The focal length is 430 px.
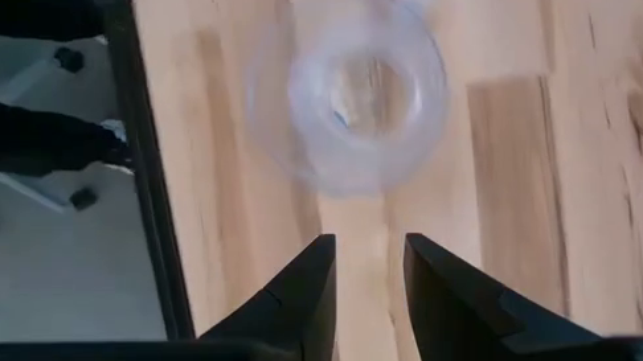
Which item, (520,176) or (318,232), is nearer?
(520,176)

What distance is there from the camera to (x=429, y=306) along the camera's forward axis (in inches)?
3.34

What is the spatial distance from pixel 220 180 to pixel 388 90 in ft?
0.367

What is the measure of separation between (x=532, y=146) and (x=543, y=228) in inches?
1.78

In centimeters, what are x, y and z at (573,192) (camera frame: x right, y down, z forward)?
(13.3, 0.6, 22.1)

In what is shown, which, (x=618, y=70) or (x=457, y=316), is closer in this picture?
(x=457, y=316)

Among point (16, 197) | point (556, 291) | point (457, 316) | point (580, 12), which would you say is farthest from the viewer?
point (16, 197)

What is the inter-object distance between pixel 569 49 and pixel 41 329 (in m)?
1.619

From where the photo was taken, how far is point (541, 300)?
23.5 cm

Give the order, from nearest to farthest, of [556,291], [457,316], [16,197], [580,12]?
[457,316]
[580,12]
[556,291]
[16,197]

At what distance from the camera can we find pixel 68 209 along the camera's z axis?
1.225 metres

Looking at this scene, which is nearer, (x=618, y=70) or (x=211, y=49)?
(x=618, y=70)

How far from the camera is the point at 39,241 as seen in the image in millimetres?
1308

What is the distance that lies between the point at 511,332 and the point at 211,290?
0.241m

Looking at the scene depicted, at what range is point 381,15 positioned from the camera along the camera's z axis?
22.4cm

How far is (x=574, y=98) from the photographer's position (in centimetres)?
21.2

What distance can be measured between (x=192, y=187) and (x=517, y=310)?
0.227 metres

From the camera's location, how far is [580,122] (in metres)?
0.213

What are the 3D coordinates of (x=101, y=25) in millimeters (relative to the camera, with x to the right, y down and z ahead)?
(-130, -91, 256)

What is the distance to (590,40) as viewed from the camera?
20.5 cm

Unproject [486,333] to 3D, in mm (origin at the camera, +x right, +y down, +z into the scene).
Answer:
(24, 22, 62)

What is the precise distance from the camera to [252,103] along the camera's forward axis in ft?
0.811

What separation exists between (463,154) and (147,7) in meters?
0.197
